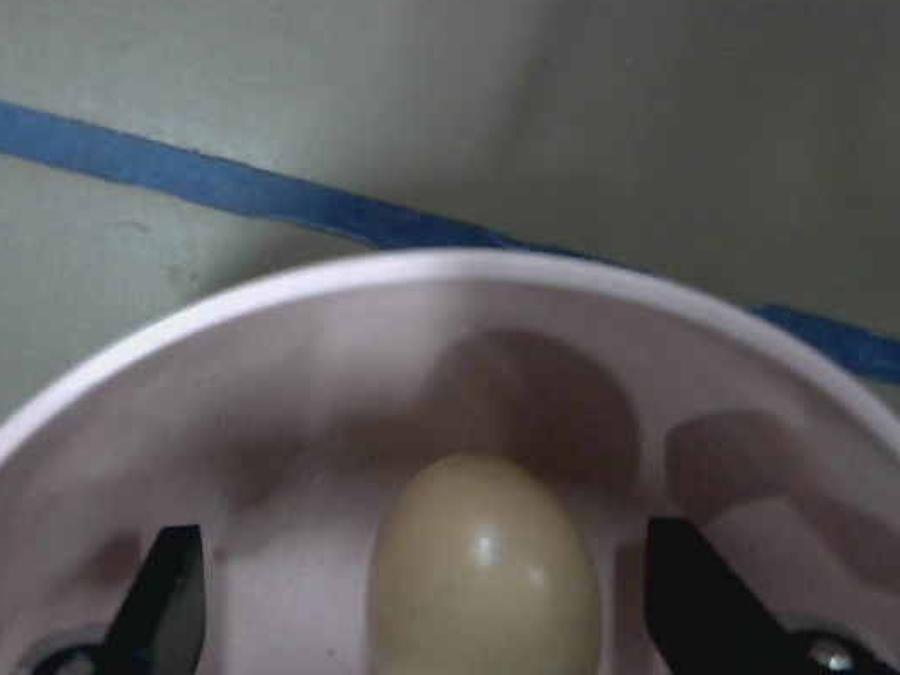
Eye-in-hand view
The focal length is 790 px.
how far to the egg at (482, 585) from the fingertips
approximately 28 mm
